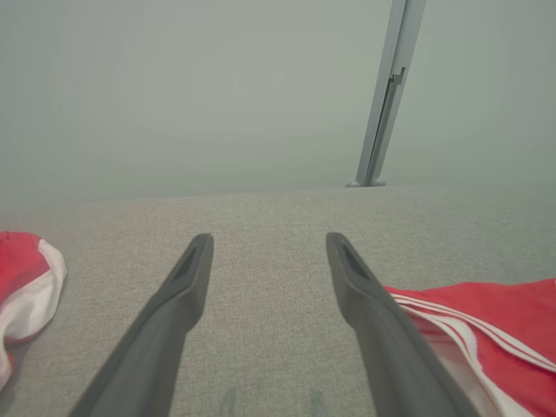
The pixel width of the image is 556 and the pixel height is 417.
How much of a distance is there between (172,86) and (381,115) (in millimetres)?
464

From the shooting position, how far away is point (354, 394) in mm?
165

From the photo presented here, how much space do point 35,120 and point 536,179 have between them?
1.27 metres

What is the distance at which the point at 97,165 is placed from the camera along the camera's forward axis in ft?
1.92

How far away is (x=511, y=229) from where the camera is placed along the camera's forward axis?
320 millimetres

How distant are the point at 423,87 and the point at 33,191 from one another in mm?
886

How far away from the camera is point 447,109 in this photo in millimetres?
685

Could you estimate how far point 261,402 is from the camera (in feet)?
0.53

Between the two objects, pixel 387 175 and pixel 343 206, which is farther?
pixel 387 175

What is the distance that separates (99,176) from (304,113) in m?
0.46

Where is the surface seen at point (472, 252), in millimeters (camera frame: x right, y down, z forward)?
(189, 43, 278)

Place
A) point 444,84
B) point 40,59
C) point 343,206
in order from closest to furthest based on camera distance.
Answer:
point 343,206 < point 40,59 < point 444,84

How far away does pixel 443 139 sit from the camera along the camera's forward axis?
28.68 inches

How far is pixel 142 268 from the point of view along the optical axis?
9.74 inches

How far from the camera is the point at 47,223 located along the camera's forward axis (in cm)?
31.5

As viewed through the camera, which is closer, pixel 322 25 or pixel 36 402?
pixel 36 402

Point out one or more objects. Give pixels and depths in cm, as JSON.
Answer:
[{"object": "jersey", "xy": [512, 325], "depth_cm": 17.8}, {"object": "metal post", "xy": [384, 93], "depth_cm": 63.7}]

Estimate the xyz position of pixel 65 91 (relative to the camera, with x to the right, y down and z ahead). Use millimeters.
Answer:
(-388, -215, 501)
